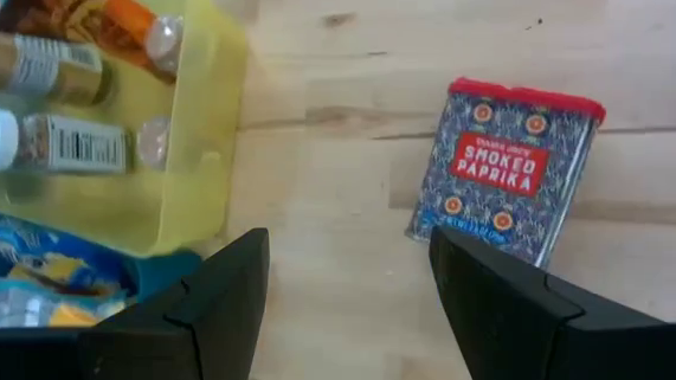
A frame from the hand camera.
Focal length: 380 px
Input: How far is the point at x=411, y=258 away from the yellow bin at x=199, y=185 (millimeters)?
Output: Roughly 152 millimeters
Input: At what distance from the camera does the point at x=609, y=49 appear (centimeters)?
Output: Roughly 19.6 centimeters
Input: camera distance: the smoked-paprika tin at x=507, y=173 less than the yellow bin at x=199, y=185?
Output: Yes
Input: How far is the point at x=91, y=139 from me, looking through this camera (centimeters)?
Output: Roughly 31.4 centimeters
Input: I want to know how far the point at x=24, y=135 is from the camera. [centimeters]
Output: Roughly 26.7 centimeters
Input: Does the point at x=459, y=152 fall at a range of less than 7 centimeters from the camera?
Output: No
